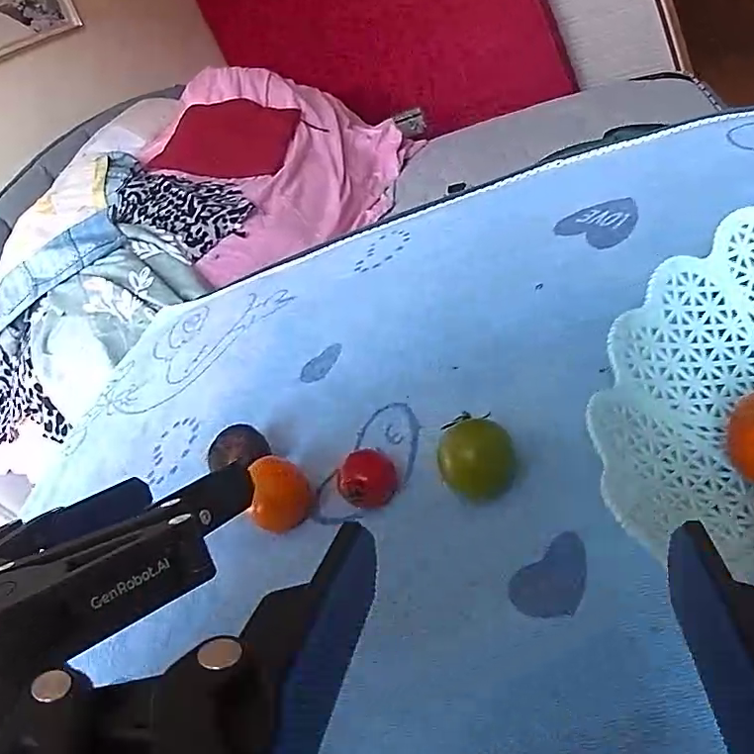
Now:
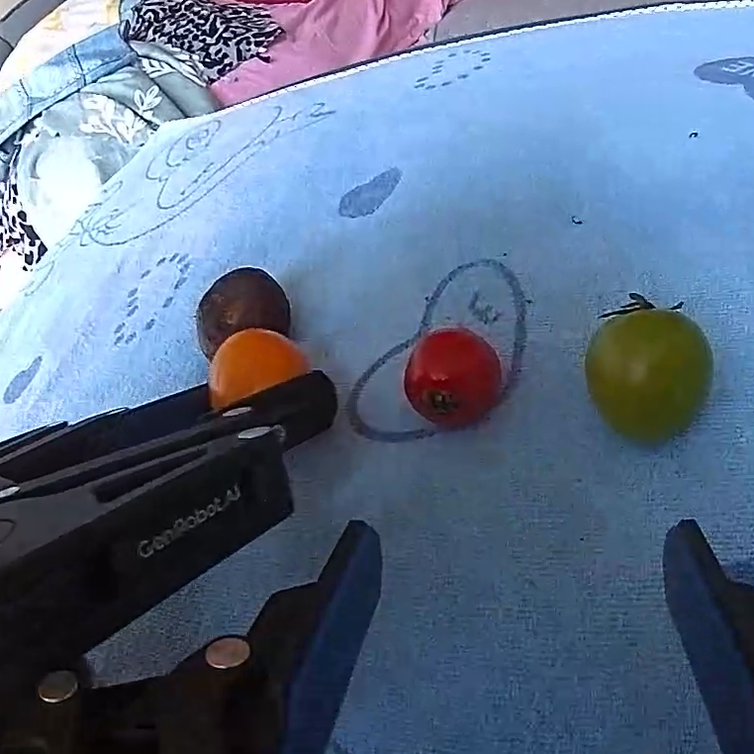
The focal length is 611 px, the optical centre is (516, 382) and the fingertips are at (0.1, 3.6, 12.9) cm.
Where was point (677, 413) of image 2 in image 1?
[498, 479]
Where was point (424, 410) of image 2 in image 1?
[350, 501]
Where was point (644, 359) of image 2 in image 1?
[471, 450]
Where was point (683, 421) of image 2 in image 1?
[504, 484]
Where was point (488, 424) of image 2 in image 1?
[390, 505]
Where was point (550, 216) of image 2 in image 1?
[437, 366]
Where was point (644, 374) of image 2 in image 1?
[473, 459]
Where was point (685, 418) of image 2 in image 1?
[505, 482]
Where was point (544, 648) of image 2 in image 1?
[411, 629]
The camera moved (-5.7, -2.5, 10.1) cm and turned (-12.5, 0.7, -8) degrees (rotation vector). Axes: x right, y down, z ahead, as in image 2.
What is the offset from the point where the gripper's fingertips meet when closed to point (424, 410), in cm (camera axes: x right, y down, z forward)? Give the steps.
Match in image 1: (350, 501)
Lens distortion: too large to triangulate
Depth: about 17.5 cm
Right of the camera = (x - centre x) * depth / focal length = (424 - 516) * 17.5 / 611 = -2.6 cm
Down from the camera = (y - centre y) * depth / focal length = (410 - 382) * 17.5 / 611 = 0.8 cm
From the fingertips = (right, down, depth) - fingertips = (-2.6, 0.8, 17.5) - (0.1, 3.6, 12.9) = (-2.7, -2.8, 4.6) cm
Between the fingers? no
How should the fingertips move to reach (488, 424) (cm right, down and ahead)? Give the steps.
Match in image 1: (390, 505)
Lens distortion: small
Corrected for the turn = (390, 505) rotated by (12.5, -0.7, 8) degrees = (378, 352)
Shift in x = 378 - 488 = -110 px
Pixels from centre = 378 - 516 = -138 px
Depth = (focal length * move right - pixels from centre * move ahead) / shift = (611 * (-5.7) - (-138) * 10.1) / (-110) = (-3482.7 - (-1393.8)) / (-110) = -2088.9 / (-110) = 19.0 cm
Right of the camera = (x - centre x) * depth / focal length = (488 - 516) * 19.0 / 611 = -0.9 cm
Down from the camera = (y - centre y) * depth / focal length = (424 - 382) * 19.0 / 611 = 1.3 cm
From the fingertips = (right, down, depth) - fingertips = (-0.9, 1.3, 19.0) - (0.1, 3.6, 12.9) = (-1.0, -2.3, 6.1) cm
Between the fingers? no
